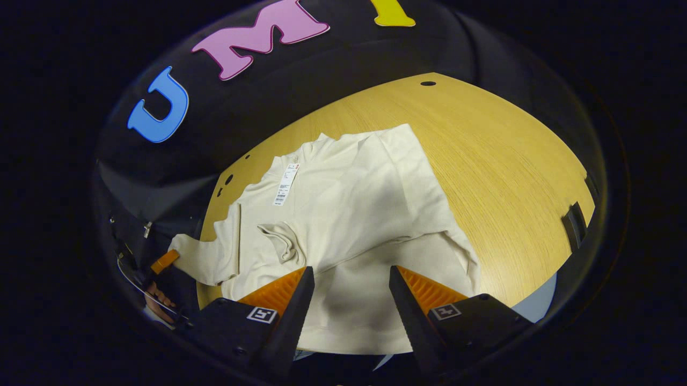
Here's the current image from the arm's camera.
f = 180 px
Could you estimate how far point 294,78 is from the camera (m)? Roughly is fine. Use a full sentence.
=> Measured from the camera, point 294,78 is 0.40 m away.
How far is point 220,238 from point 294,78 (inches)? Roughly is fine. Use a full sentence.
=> The distance of point 220,238 from point 294,78 is about 23 in.
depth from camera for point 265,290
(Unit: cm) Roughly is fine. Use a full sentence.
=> Along the camera's viewing axis, point 265,290 is 10 cm out.
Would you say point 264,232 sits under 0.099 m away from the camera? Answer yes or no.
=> No.
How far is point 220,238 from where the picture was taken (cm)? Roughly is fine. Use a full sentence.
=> The estimated depth of point 220,238 from the camera is 35 cm.
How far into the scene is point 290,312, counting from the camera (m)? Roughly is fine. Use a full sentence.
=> Point 290,312 lies at roughly 0.08 m from the camera.
